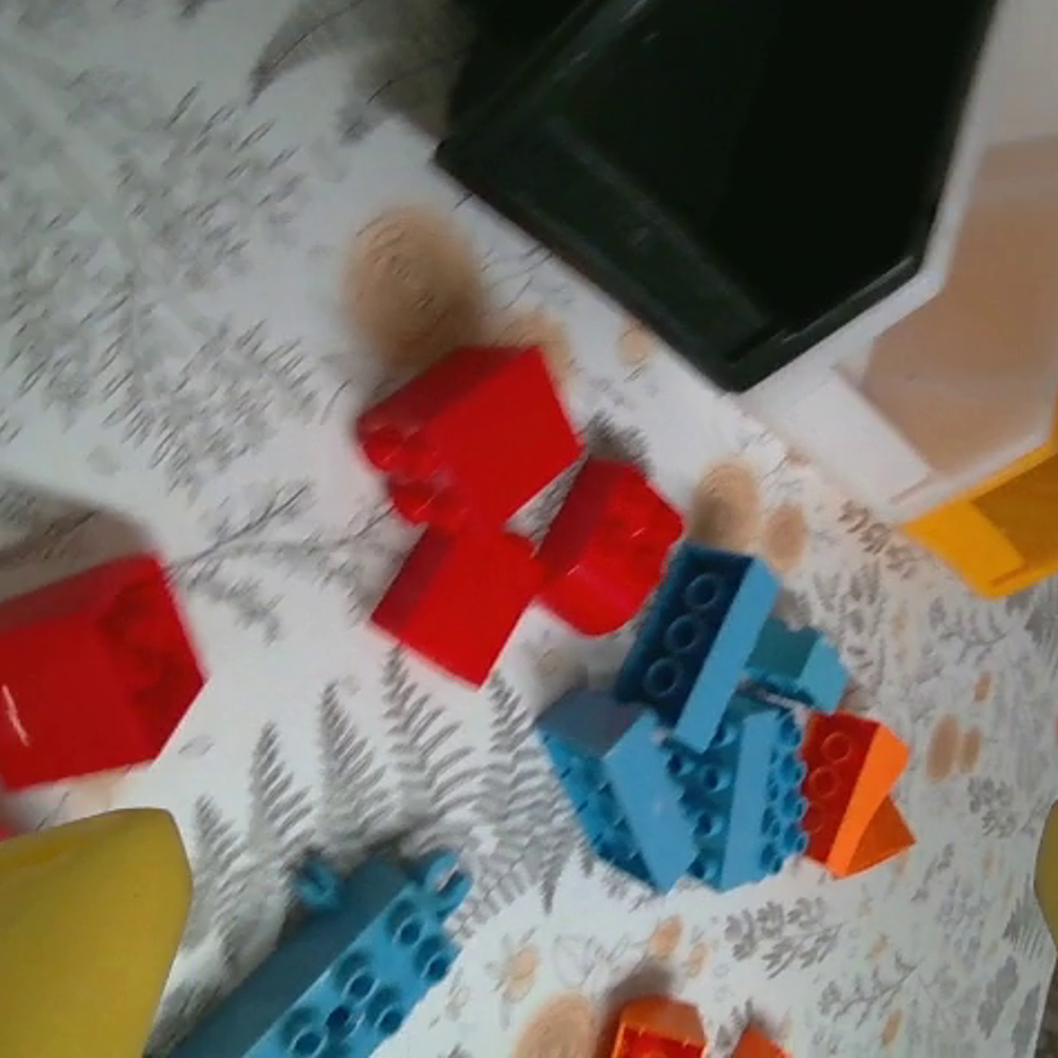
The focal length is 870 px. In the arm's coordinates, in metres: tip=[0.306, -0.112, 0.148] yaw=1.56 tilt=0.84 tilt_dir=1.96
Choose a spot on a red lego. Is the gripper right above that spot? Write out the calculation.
Red lego: at (76, 673)
Where the gripper would land: (186, 633)
Gap right in the picture ≈ -0.025 m
Gap up in the picture ≈ 0.001 m
Picture right, in the arm's axes = (cos(yaw), sin(yaw)) = (cos(1.56), sin(1.56)) = (0.011, 1.000)
Picture up, in the arm's axes = (-sin(yaw), cos(yaw)) = (-1.000, 0.011)
Move = gap right × picture right + gap up × picture up = -0.025 × (0.011, 1.000) + 0.001 × (-1.000, 0.011) = (-0.001, -0.025) m
New position = tip + move = (0.306, -0.112) + (-0.001, -0.025) = (0.305, -0.137) m
Distance to move = √((-0.001)² + (-0.025)²) = 0.025 m
Lined up (within 0.02 m)? 0.025 ≥ 0.02, so no
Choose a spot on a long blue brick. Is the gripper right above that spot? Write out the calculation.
Long blue brick: at (684, 667)
Where the gripper would land: (186, 633)
Gap right in the picture ≈ 0.148 m
Gap up in the picture ≈ -0.041 m
Picture right, in the arm's axes = (cos(yaw), sin(yaw)) = (cos(1.56), sin(1.56)) = (0.011, 1.000)
Picture up, in the arm's axes = (-sin(yaw), cos(yaw)) = (-1.000, 0.011)
Move = gap right × picture right + gap up × picture up = 0.148 × (0.011, 1.000) + (-0.041) × (-1.000, 0.011) = (0.043, 0.148) m
New position = tip + move = (0.306, -0.112) + (0.043, 0.148) = (0.349, 0.036) m
Distance to move = √(0.043² + 0.148²) = 0.154 m
Lined up (within 0.02 m)? 0.154 ≥ 0.02, so no
